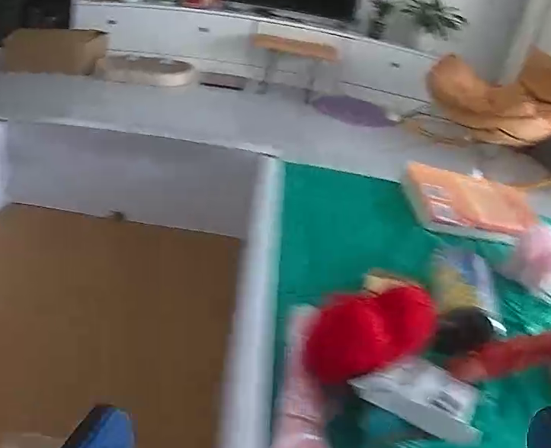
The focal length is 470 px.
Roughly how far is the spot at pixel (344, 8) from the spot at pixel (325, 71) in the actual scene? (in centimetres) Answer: 40.3 centimetres
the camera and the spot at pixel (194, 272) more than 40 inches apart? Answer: No
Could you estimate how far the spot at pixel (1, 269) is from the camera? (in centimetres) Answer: 39.8 centimetres
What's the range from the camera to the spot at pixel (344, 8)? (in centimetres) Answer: 248.9 centimetres
